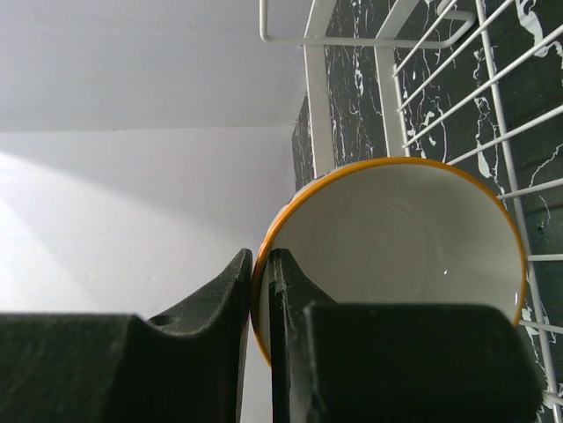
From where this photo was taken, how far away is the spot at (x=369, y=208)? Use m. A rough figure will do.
0.17 metres.
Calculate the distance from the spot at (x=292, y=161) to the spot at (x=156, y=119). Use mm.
395 millimetres.
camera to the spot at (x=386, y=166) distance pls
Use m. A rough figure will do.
0.15 metres.
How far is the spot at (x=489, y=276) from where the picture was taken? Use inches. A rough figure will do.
6 inches.
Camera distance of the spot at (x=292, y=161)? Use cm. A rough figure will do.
102 centimetres.
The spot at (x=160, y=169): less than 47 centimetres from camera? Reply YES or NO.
NO.
